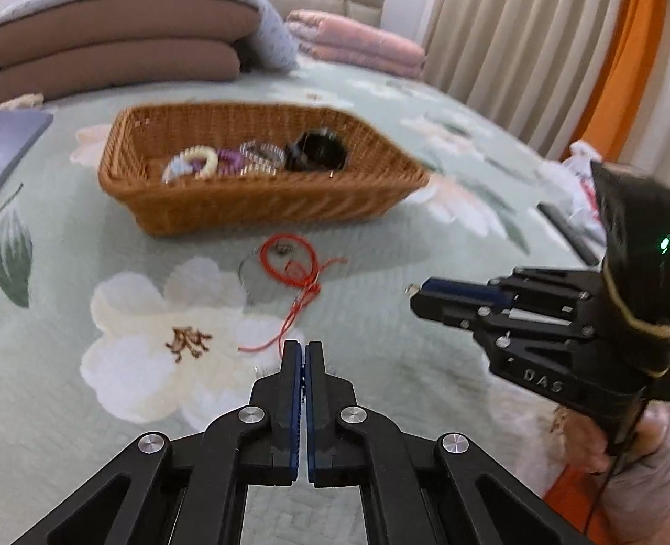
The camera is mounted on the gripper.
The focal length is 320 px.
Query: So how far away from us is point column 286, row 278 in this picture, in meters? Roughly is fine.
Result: 0.23 meters.
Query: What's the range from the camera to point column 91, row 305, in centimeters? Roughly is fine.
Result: 17 centimeters.
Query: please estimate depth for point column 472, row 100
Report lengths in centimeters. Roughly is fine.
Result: 167 centimeters.
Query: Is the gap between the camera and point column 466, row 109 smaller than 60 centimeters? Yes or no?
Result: No.
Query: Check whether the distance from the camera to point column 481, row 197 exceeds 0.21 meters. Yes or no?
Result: Yes.
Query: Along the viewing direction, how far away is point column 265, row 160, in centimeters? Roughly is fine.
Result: 30 centimeters.
